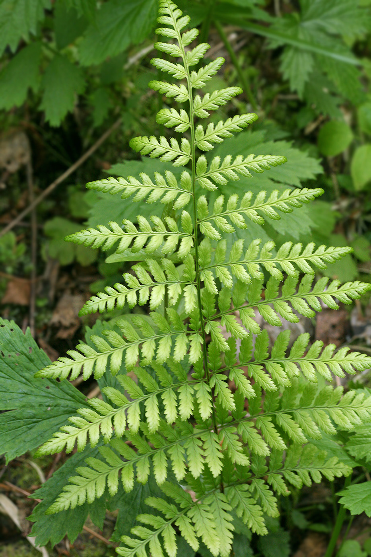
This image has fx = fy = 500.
* **the dry brown stick at x=33, y=248 z-depth:** 46.1 cm
* **point x=276, y=375 depth value:** 21.5 cm
* **depth of point x=161, y=229:** 21.4 cm
* **camera range to the dead brown leaf at x=67, y=315:** 41.6 cm
* **distance from the dead brown leaf at x=67, y=315 to point x=24, y=397:** 17.0 cm
